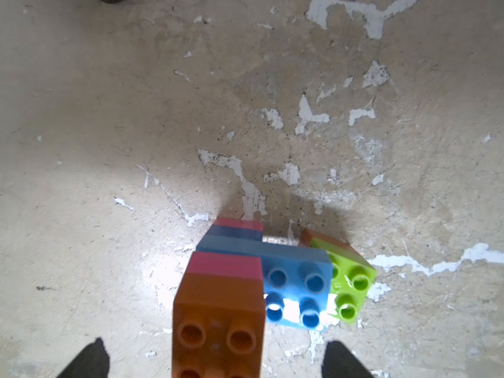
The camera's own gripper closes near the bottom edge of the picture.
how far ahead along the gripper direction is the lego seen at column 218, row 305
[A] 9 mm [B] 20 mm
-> [A] 9 mm
